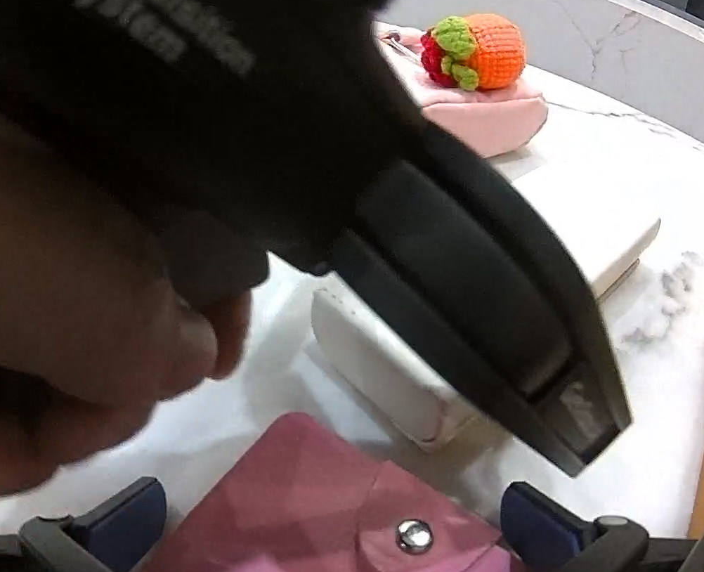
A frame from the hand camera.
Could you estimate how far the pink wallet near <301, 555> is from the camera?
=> 10.4 centimetres
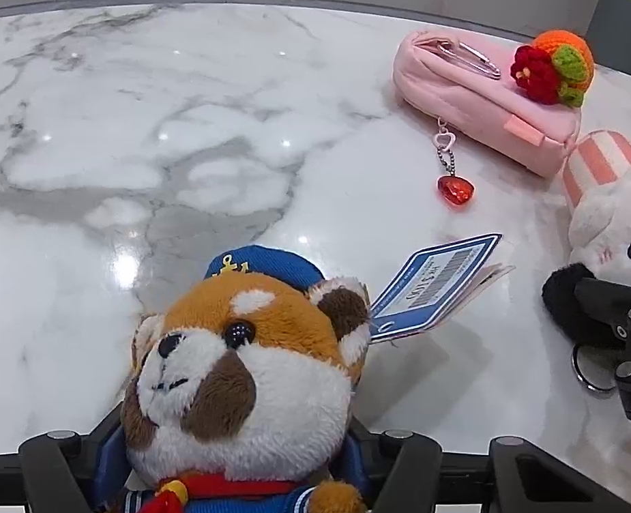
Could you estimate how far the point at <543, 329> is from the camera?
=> 20.7 centimetres
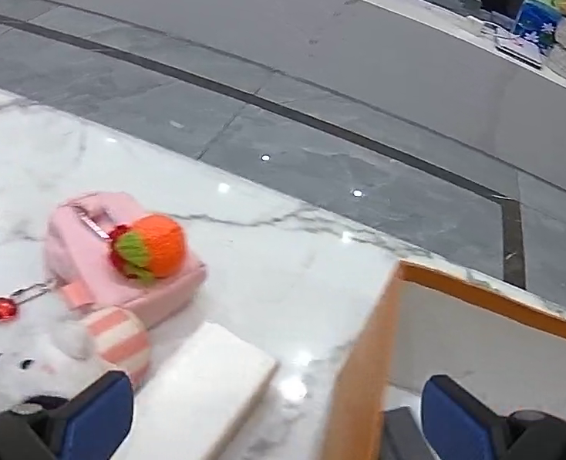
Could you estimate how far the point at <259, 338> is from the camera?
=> 42.0 centimetres
